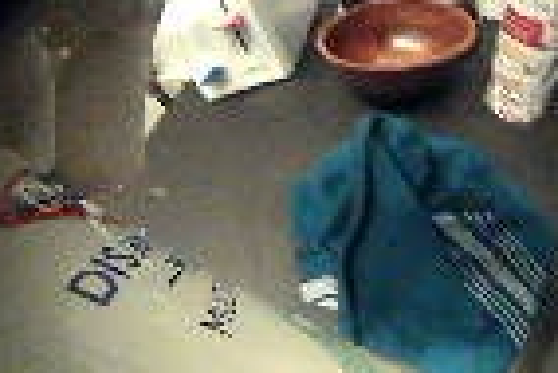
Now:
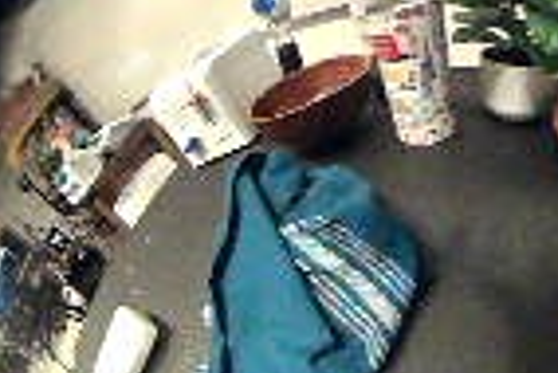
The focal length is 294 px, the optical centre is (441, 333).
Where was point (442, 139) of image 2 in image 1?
[533, 120]
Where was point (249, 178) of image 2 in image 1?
[378, 147]
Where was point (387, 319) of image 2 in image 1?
[526, 304]
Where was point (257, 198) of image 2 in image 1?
[397, 175]
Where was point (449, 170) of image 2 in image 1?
[542, 155]
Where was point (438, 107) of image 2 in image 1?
[541, 93]
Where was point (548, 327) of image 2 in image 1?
out of view
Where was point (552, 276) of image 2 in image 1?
out of view
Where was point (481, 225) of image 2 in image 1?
out of view
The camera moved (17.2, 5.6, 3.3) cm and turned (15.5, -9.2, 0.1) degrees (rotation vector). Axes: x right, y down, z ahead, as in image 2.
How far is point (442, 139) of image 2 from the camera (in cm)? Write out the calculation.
Same point in image 1: (533, 120)
Lens distortion: too large to triangulate
Depth ≈ 33.3 cm
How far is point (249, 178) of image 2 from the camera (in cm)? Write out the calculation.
Same point in image 1: (378, 147)
Lens distortion: too large to triangulate
Depth ≈ 23.3 cm
